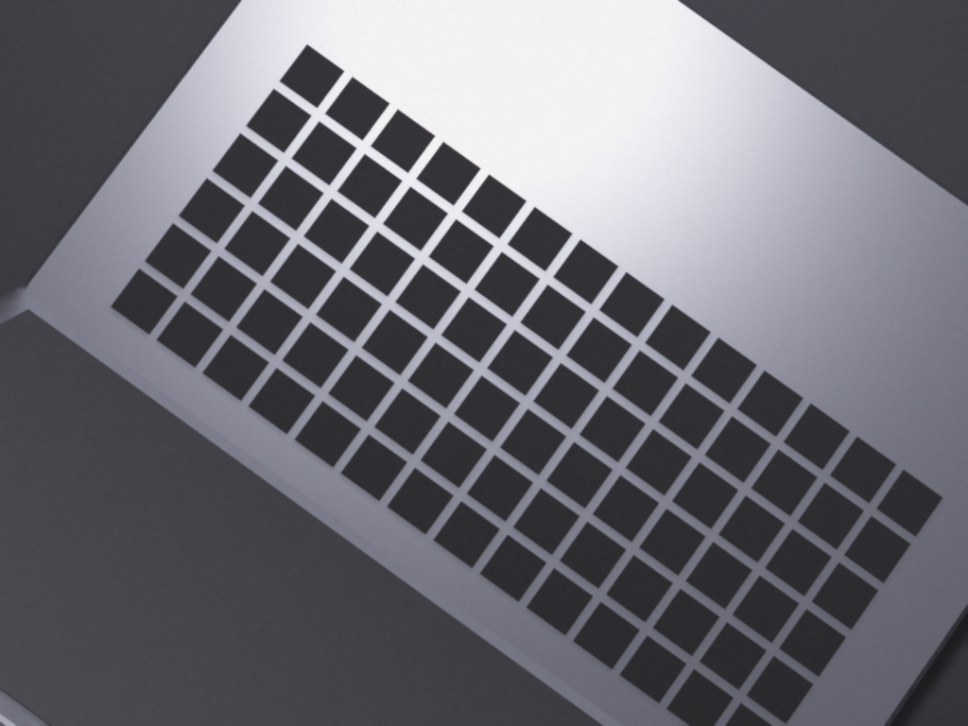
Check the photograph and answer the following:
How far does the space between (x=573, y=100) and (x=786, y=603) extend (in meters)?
0.184

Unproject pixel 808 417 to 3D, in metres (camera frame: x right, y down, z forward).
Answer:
(0.109, 0.018, 0.689)

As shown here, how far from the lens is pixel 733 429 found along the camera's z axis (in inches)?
27.10

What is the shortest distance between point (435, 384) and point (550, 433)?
4.2 cm

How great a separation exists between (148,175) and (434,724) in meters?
0.213

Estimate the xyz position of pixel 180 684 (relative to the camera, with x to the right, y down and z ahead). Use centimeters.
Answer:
(-8.2, 8.7, 55.4)

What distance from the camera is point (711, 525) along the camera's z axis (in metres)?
0.685

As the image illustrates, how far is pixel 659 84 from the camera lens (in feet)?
2.298

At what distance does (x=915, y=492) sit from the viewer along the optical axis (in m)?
0.688

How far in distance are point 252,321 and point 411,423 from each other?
63mm

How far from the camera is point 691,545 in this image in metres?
0.684

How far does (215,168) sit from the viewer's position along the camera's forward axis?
2.274ft

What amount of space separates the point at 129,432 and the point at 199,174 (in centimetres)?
9.7

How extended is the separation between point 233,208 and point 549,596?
16.7 centimetres

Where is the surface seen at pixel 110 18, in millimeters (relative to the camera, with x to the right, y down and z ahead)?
(-129, -119, 711)

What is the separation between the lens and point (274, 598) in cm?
61.8

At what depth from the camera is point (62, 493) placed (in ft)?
1.964

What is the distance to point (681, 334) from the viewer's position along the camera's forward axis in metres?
0.691
